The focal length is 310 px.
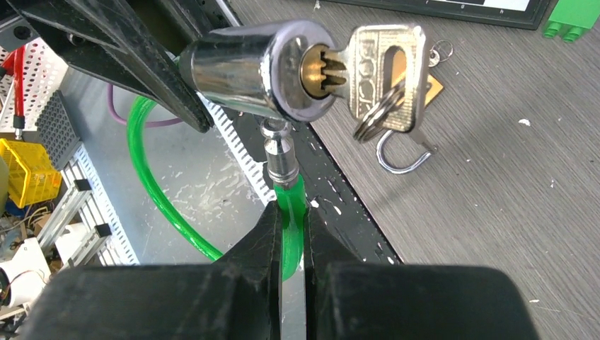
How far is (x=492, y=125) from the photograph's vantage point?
31.8cm

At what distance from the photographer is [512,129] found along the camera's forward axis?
309 millimetres

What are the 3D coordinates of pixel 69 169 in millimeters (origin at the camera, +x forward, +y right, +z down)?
(709, -544, -3)

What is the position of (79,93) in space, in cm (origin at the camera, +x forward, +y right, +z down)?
(66.0, -48.5, -16.8)

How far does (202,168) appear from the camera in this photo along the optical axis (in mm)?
510

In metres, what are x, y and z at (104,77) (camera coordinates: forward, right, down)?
(0.129, -0.084, -0.040)

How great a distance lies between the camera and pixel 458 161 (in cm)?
33.6

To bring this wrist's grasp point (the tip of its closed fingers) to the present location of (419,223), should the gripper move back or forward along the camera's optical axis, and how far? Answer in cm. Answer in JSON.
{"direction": "forward", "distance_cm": 21.0}

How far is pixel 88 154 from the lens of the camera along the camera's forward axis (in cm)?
66.6

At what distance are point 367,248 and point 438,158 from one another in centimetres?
14.2

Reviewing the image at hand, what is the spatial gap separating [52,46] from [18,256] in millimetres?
901

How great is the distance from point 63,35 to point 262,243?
12.3cm

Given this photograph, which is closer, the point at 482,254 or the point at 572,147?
the point at 572,147

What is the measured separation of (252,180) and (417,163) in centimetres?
23.8

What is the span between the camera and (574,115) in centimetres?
28.6

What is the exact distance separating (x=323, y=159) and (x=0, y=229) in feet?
8.977

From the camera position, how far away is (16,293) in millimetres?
747

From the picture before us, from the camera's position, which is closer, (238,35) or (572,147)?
(238,35)

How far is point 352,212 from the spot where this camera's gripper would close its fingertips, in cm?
26.0

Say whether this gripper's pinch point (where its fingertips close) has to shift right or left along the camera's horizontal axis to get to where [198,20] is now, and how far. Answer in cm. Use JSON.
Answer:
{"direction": "left", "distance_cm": 3.3}

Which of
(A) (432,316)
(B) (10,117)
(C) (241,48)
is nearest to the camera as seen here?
(A) (432,316)

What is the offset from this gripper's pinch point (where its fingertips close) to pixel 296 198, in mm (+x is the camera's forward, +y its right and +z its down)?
(-29, 1, -6)

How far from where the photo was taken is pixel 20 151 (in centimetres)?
218.6

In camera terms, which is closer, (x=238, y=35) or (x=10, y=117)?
(x=238, y=35)

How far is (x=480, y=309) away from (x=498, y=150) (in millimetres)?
343

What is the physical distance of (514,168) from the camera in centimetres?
31.2

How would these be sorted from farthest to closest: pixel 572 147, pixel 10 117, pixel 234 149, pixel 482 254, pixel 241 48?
pixel 10 117 → pixel 234 149 → pixel 482 254 → pixel 572 147 → pixel 241 48
